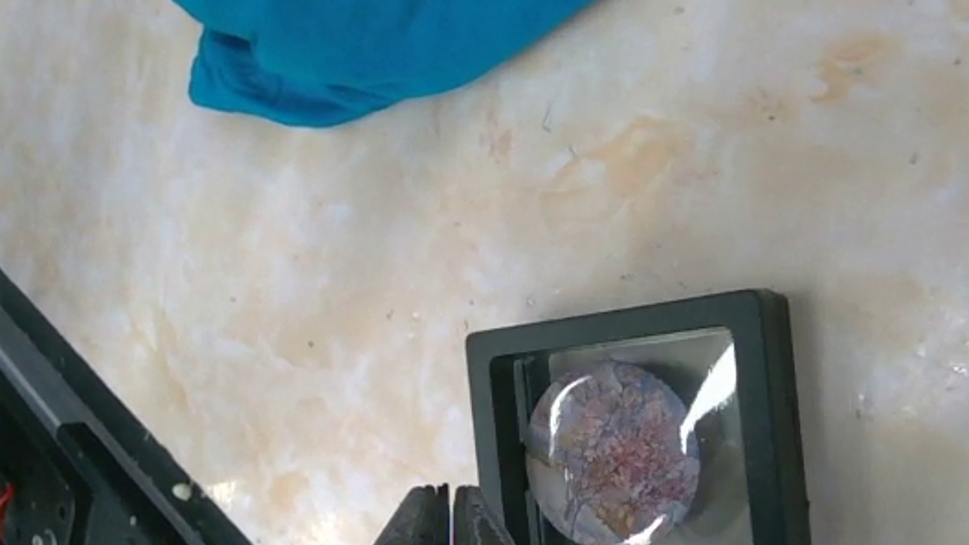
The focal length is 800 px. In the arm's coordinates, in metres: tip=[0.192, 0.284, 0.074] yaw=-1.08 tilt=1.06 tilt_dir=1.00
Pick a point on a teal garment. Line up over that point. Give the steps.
Teal garment: at (345, 28)
Where the gripper would land: (580, 481)
Offset right in the image ≈ -0.045 m
Offset up in the image ≈ 0.107 m
Image right, in the arm's axes = (cos(yaw), sin(yaw)) = (cos(-1.08), sin(-1.08)) = (0.471, -0.882)
Image up, in the arm's axes = (-sin(yaw), cos(yaw)) = (0.882, 0.471)
Move = offset right · image right + offset up · image up = -0.045 · (0.471, -0.882) + 0.107 · (0.882, 0.471) = (0.073, 0.090) m
Goal = tip + move = (0.192, 0.284) + (0.073, 0.090) = (0.265, 0.374) m
Distance to move = √(0.073² + 0.090²) = 0.116 m
Lined up before moving (within 0.02 m)? 0.116 ≥ 0.02, so no
